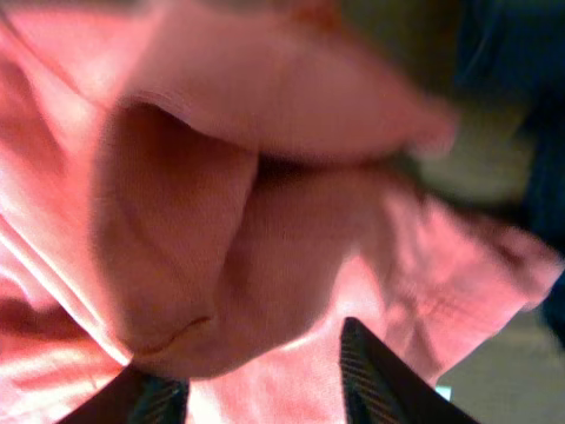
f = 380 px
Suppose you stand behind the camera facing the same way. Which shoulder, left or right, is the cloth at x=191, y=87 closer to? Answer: left
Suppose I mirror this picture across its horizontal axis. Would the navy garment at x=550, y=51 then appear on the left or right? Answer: right
